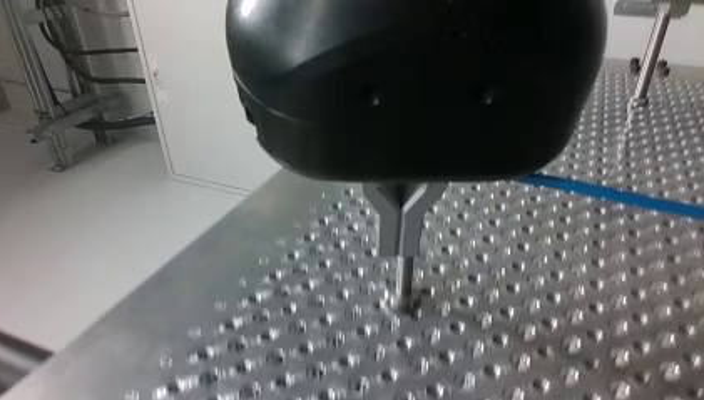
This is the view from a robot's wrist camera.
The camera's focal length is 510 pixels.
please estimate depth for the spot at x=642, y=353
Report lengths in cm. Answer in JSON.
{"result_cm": 22.7}
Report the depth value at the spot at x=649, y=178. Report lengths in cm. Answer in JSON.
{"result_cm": 37.0}
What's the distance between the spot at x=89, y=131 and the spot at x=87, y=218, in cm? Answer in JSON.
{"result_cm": 57.1}
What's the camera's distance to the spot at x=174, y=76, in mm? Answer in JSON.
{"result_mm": 1547}
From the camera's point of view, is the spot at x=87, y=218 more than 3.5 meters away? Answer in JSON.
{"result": false}
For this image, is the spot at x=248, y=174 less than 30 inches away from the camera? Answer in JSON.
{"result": false}
